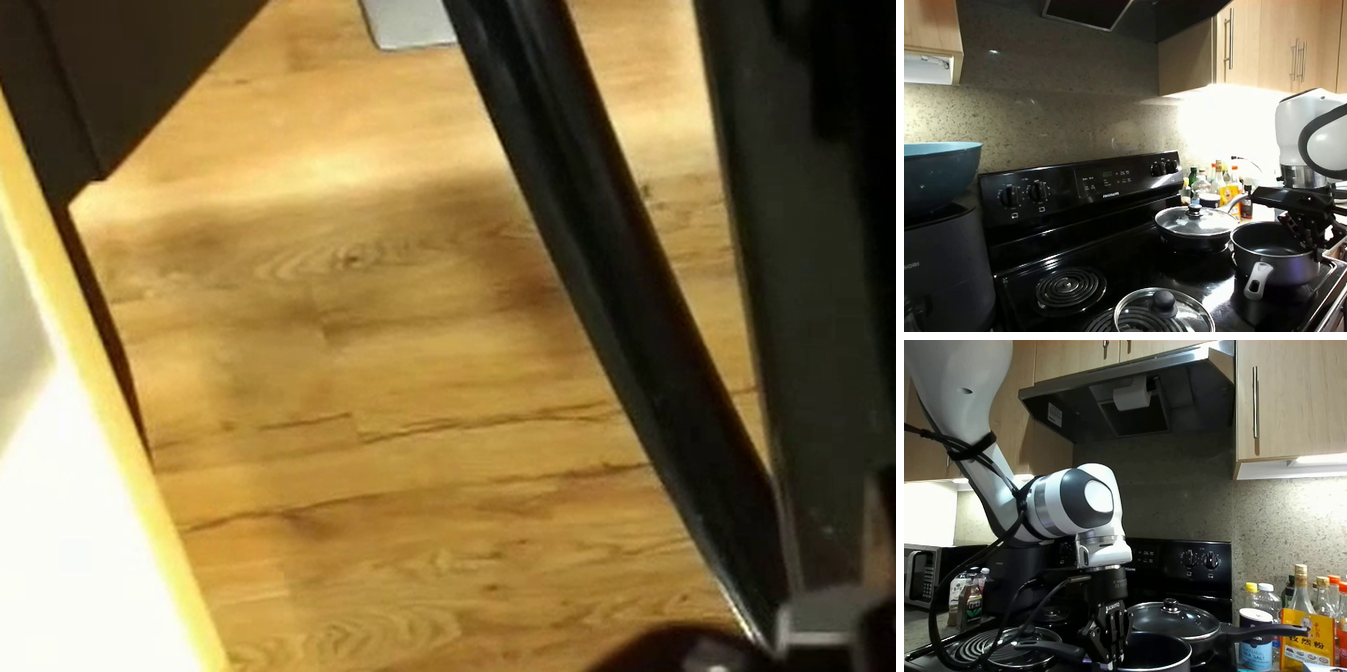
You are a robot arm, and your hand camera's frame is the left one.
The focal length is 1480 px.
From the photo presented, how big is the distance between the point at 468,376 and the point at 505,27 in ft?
3.396

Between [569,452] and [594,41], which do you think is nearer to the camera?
[594,41]

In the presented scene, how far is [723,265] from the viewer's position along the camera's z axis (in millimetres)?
1233

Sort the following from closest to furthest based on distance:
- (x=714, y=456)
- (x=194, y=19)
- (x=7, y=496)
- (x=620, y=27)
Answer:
(x=714, y=456)
(x=7, y=496)
(x=194, y=19)
(x=620, y=27)

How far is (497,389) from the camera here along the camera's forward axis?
1334 millimetres

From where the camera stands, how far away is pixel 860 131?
22.3cm

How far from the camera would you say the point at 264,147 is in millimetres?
1249

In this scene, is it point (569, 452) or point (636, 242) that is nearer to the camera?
point (636, 242)

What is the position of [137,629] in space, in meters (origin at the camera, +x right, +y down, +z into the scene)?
(-0.087, 0.085, 0.443)

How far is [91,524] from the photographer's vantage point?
42.7 centimetres

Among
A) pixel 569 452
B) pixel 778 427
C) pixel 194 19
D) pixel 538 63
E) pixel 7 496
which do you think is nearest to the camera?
pixel 778 427

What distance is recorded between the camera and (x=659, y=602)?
56.45 inches

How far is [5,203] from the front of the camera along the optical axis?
0.384 m

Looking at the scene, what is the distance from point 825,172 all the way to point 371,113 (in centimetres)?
100.9

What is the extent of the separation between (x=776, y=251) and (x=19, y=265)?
22.1 centimetres

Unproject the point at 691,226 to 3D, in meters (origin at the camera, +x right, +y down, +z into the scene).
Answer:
(0.203, -0.092, 1.222)

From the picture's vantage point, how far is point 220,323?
4.409 feet

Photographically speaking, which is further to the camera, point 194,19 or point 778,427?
point 194,19

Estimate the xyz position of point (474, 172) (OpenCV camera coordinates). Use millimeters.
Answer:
(25, -133, 1229)

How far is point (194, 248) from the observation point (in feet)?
4.300

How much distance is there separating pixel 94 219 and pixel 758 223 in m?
1.137

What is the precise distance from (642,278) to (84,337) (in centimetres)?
16.1

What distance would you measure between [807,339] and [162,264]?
112.8 cm
